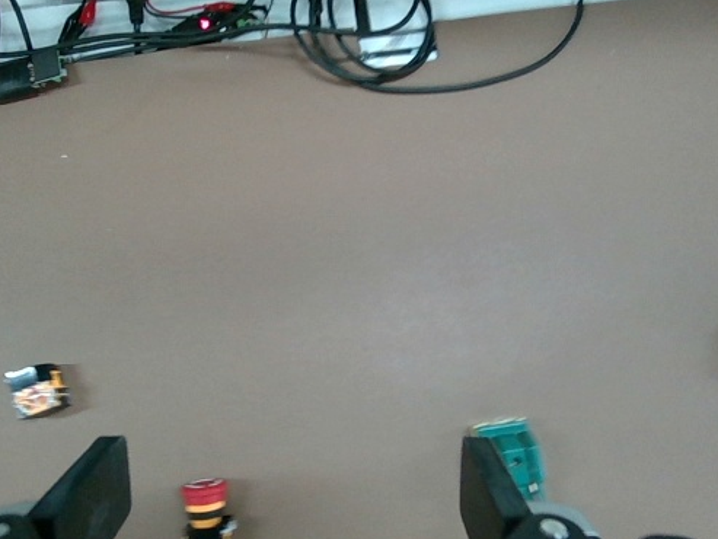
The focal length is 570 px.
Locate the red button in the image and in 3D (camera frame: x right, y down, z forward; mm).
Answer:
(204, 494), at (-127, 185, 461)

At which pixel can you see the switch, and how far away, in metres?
(516, 452), 0.458 metres

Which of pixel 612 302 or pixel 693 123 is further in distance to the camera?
pixel 693 123

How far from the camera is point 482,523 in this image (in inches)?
5.13

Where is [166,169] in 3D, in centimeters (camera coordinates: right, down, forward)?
(-18.9, -9.8, 54.7)

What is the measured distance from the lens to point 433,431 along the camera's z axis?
0.504 m

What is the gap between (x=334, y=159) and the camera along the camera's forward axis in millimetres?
552

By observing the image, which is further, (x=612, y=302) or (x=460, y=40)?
(x=460, y=40)

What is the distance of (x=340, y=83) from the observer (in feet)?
1.864

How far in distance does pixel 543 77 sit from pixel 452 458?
38.3cm

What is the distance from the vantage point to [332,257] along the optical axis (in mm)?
534

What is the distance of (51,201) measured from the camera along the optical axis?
538 millimetres

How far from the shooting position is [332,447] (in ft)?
1.637

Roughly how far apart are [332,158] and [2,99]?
1.119ft

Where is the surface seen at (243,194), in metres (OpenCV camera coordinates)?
(-0.112, -0.073, 0.544)

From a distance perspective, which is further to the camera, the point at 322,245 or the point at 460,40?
the point at 460,40

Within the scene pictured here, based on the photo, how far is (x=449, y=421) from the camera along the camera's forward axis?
0.506 m

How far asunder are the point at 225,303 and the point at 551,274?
0.306 m

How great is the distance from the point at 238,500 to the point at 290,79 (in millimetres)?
403
